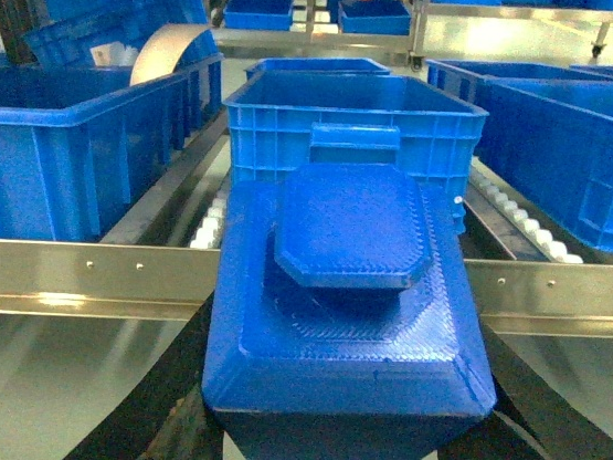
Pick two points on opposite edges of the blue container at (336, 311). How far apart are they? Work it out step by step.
Actual size ≈ 4.0 cm
Opposite edges: (212, 311), (475, 311)
Size in the image = 475 − 212 = 263 px
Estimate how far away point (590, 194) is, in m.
0.57
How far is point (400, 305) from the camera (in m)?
0.07
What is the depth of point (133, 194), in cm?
64.1
